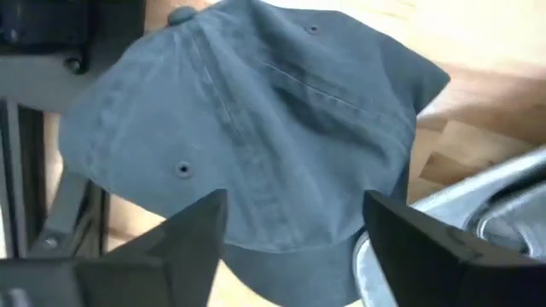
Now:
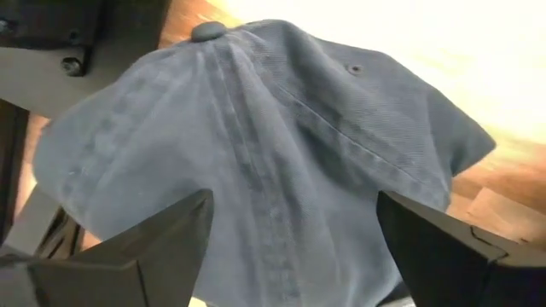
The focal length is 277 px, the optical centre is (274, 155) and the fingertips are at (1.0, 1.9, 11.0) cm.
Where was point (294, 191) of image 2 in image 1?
[271, 138]
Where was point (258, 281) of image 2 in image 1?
[253, 216]
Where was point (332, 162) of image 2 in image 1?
[303, 111]
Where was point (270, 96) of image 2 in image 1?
[243, 64]
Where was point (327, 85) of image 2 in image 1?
[290, 47]
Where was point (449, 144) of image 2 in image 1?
[406, 83]
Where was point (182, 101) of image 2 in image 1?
[168, 77]
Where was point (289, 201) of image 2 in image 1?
[268, 147]
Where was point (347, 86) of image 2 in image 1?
[307, 45]
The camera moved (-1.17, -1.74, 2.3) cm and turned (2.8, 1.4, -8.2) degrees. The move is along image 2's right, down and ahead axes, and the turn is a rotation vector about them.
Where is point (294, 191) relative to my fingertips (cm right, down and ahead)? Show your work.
Same point in image 1: (271, 138)
Lens distortion: small
With the camera's turn undone = (271, 138) rotated by (-2.8, -1.4, 8.2) degrees = (266, 151)
Disparity in y = 151 - 191 = -40 px
Pixels from centre = 151 - 155 = -4 px
Depth = (focal length * move down - pixels from centre * move ahead) / disparity = (277 * (-1.74) - (-4) * 2.3) / (-40) = (-481.98 - (-9.2)) / (-40) = -472.78 / (-40) = 11.8 cm
Right of the camera = (x - centre x) * depth / focal length = (294 - 274) * 11.8 / 277 = 0.9 cm
Down from the camera = (y - centre y) * depth / focal length = (191 - 155) * 11.8 / 277 = 1.5 cm
From the fingertips = (right, down, depth) - fingertips = (0.9, 1.5, 11.8) - (1.0, 1.9, 11.0) = (-0.1, -0.4, 0.8) cm
Between the fingers? maybe
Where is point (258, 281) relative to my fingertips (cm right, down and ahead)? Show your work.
Same point in image 1: (253, 216)
Lens distortion: small
With the camera's turn undone = (253, 216) rotated by (-2.8, -1.4, 8.2) degrees = (236, 226)
Disparity in y = 226 - 281 = -55 px
Pixels from centre = 226 - 155 = 71 px
Depth = (focal length * move down - pixels from centre * move ahead) / disparity = (277 * (-1.74) - 71 * 2.3) / (-55) = (-481.98 - 163.3) / (-55) = -645.28 / (-55) = 11.7 cm
Right of the camera = (x - centre x) * depth / focal length = (258 - 274) * 11.7 / 277 = -0.7 cm
Down from the camera = (y - centre y) * depth / focal length = (281 - 155) * 11.7 / 277 = 5.3 cm
From the fingertips = (right, down, depth) - fingertips = (-0.7, 5.3, 11.7) - (1.0, 1.9, 11.0) = (-1.7, 3.4, 0.7) cm
Between the fingers? no
